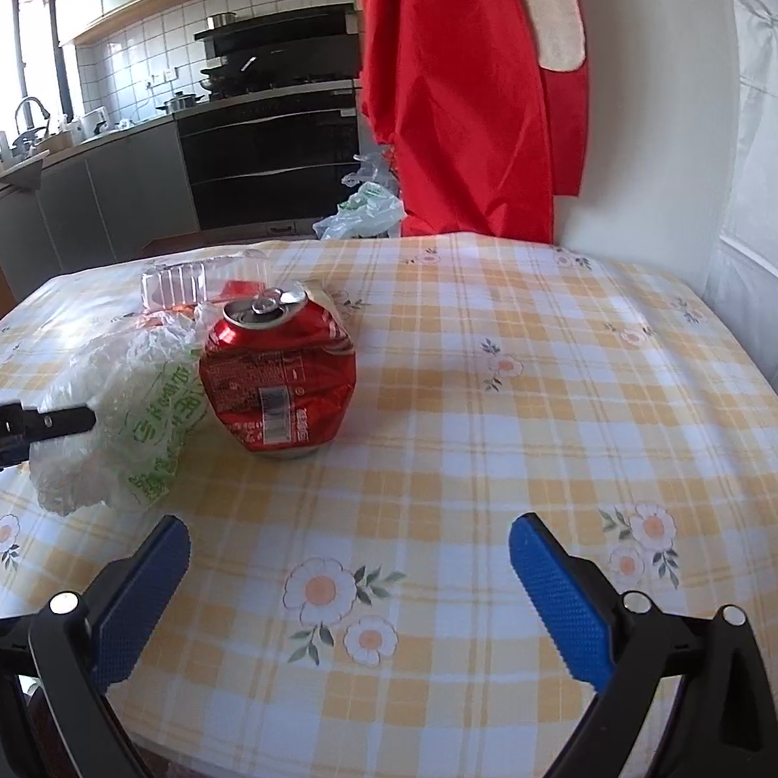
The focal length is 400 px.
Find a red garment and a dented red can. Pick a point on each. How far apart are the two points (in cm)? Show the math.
Red garment: at (453, 79), depth ~ 35.0 cm
Dented red can: at (279, 365), depth ~ 24.4 cm
Offset in the image plane ~ 40.4 cm
Depth offset = 35.0 - 24.4 = 10.6 cm
Distance = sqrt(offset in the image plane**2 + depth offset**2) = sqrt(40.4**2 + 10.6**2) = 41.8 cm
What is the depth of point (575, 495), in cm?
22.4
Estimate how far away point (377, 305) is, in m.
0.401
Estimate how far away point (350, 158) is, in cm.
161.9
